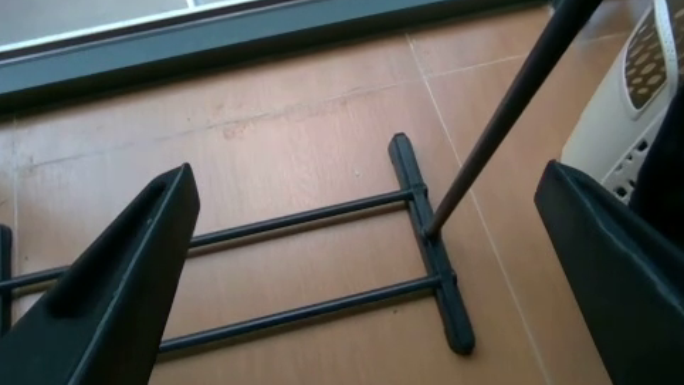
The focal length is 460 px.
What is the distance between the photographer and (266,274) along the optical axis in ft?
2.595

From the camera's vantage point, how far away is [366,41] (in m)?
0.990

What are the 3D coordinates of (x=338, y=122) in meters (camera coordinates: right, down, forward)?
(-0.008, -0.137, 0.914)

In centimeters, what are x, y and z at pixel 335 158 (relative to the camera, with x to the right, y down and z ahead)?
(-1.3, -6.5, 88.5)

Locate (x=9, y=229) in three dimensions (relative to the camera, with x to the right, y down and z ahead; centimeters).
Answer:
(-58.7, 6.5, 80.3)

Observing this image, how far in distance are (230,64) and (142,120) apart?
210mm

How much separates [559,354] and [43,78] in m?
1.057

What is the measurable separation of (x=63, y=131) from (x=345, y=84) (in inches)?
22.13

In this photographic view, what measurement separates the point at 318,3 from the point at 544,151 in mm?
547

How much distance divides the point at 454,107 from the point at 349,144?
0.755ft

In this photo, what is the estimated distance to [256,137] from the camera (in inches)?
35.28

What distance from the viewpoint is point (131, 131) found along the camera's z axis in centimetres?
89.7

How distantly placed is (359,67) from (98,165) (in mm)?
546

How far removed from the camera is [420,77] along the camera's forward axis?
96.1 cm

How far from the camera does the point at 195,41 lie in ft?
3.055

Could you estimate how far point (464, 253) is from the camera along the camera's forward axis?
810 mm

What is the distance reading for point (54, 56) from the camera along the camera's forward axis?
2.995 ft

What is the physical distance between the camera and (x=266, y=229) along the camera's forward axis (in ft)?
2.643
